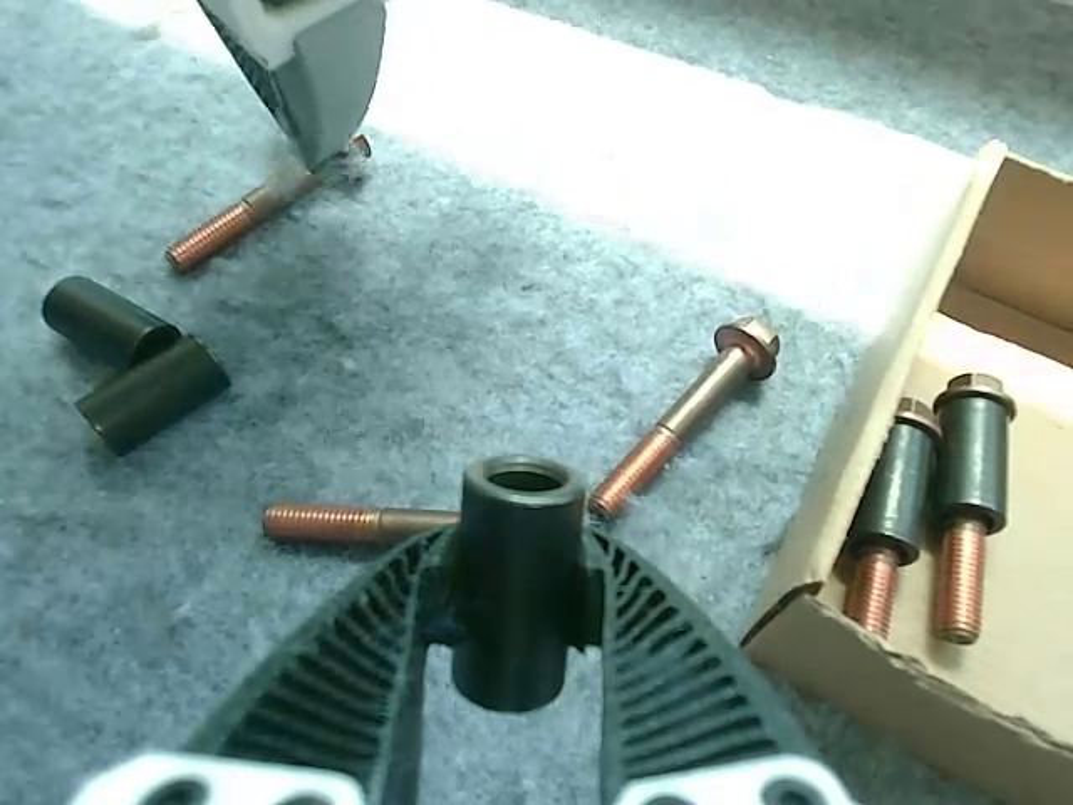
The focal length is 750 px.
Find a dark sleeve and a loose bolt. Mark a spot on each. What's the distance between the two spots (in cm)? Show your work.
Dark sleeve: pixel (522, 586), depth ≈ 11.2 cm
Loose bolt: pixel (361, 522), depth ≈ 18.9 cm
Difference in the image plane ≈ 4.4 cm
Depth difference = 18.9 - 11.2 = 7.7 cm
Total distance = sqrt(difference in the image plane^2 + depth difference^2) = sqrt(4.4^2 + 7.7^2) = 8.9 cm
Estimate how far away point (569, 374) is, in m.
0.23
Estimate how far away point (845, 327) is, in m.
0.24
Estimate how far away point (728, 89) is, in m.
0.30
